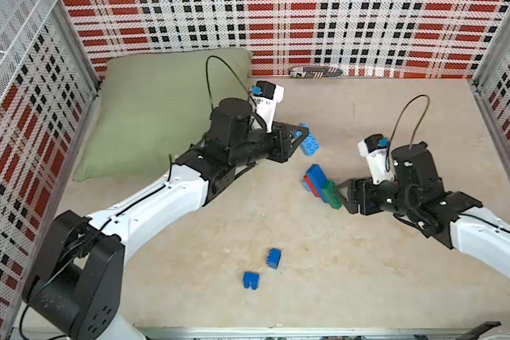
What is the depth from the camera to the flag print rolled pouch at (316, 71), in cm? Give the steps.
Real size ≈ 15.6 cm
Edges: (290, 71), (342, 71)
Apparent size = 342 - 290 = 52 px
Focal length ≈ 410 px
Depth = focal length · real size / apparent size = 410 · 15.6 / 52 = 123.0 cm
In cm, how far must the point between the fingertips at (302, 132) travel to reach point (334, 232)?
26.7
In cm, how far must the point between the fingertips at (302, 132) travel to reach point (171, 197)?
34.8
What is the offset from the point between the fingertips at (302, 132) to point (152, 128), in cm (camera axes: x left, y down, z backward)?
34.4, -0.5, -13.7
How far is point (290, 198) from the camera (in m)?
0.991
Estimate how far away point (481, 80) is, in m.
1.242
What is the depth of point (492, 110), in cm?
121.6
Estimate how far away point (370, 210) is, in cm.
76.5
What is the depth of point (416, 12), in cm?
111.3
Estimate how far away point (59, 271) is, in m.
0.477
